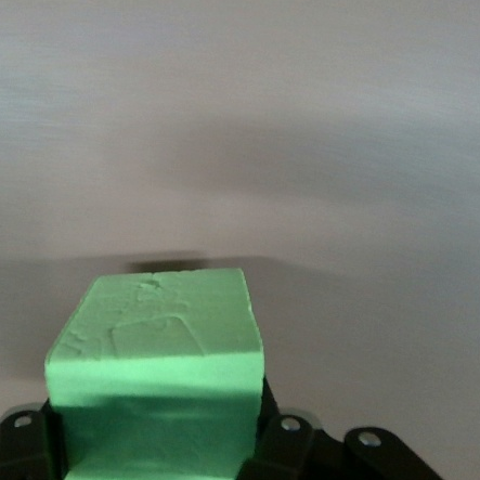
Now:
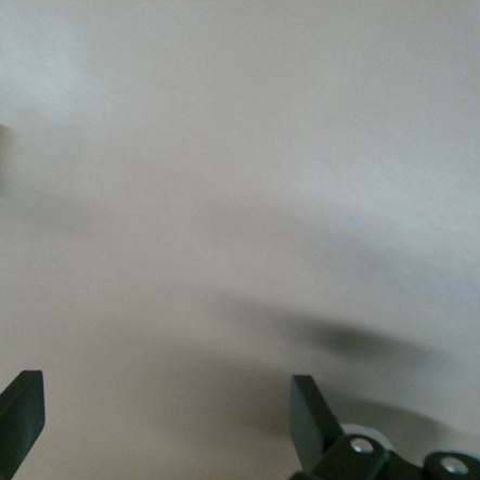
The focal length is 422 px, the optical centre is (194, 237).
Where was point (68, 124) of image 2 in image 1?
[9, 200]
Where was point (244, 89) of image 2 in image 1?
[342, 45]
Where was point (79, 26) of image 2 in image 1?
out of view
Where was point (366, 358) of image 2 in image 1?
out of view
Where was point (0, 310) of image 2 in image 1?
out of view
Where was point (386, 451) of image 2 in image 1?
on the gripper
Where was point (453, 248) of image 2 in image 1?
out of view
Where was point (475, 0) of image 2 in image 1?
out of view
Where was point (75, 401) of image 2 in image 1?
out of view
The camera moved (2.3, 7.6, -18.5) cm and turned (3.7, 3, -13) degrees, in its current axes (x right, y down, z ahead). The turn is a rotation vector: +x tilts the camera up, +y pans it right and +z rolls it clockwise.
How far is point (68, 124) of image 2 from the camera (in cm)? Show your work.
Same point in image 1: (9, 200)
Lens distortion: small
With the camera's turn undone = (9, 200) rotated by (-3.7, -3, 13) degrees = (-6, 183)
Parallax in x = -6 - 68 = -74 px
Pixels from centre = -6 - 194 = -200 px
Depth = (focal length * move right - pixels from centre * move ahead) / parallax = (422 * 2.3 - (-200) * (-18.5)) / (-74) = (970.6 - 3700) / (-74) = -2729.4 / (-74) = 36.9 cm
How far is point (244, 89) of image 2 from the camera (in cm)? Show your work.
Same point in image 1: (342, 45)
Lens distortion: small
With the camera's turn undone = (342, 45) rotated by (-3.7, -3, 13) degrees = (349, 114)
Parallax in x = 349 - 244 = 105 px
Pixels from centre = 349 - 194 = 155 px
Depth = (focal length * move right - pixels from centre * move ahead) / parallax = (422 * 2.3 - 155 * (-18.5)) / 105 = (970.6 - (-2867.5)) / 105 = 3838.1 / 105 = 36.6 cm
